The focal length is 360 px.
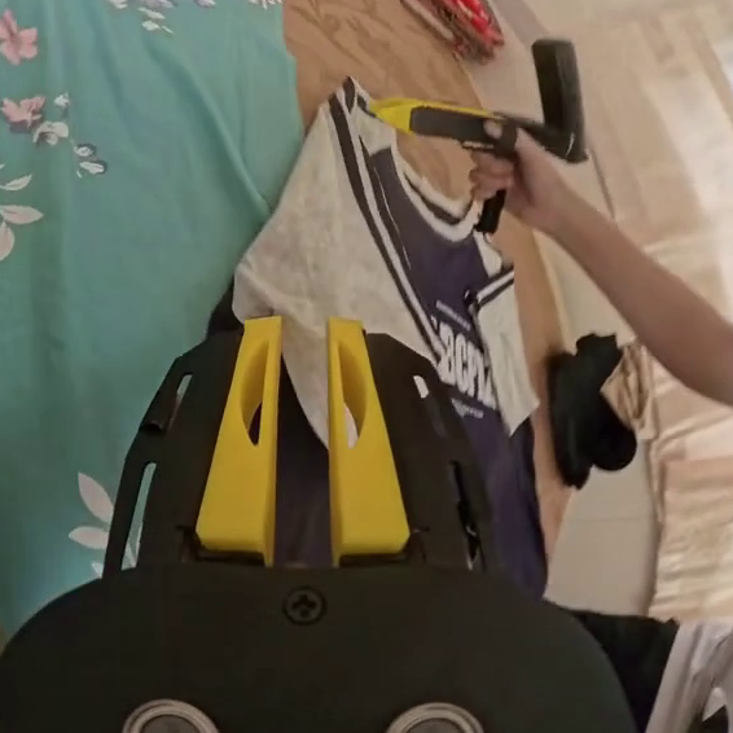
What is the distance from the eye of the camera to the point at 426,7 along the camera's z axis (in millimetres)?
741

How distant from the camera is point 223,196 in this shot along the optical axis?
0.189 m

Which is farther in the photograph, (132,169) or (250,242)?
(250,242)

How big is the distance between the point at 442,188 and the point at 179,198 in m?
0.406

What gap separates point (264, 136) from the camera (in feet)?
0.732

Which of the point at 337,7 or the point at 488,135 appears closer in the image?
the point at 488,135

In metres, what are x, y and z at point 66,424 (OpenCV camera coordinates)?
(-0.115, 0.026, 0.110)

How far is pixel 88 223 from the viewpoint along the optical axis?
0.412 ft

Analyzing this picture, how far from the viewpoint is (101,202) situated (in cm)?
13.1

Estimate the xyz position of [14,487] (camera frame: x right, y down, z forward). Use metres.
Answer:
(-0.127, 0.051, 0.091)

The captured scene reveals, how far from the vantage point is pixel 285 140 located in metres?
0.240

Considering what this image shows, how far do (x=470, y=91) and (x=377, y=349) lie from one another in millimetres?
1115

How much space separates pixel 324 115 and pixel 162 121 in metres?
0.156

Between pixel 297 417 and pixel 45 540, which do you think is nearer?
pixel 45 540

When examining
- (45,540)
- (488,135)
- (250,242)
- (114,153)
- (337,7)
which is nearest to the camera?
(45,540)

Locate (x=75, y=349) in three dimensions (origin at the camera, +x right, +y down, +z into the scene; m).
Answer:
(-0.116, -0.004, 0.117)

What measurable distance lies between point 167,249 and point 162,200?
0.029 m

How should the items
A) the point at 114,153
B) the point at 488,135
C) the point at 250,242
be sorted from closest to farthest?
the point at 114,153 < the point at 250,242 < the point at 488,135

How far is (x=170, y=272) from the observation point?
0.519 ft

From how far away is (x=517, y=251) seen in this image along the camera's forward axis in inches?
28.37

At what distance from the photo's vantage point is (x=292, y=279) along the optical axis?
213 mm

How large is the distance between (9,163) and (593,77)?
140.1 centimetres
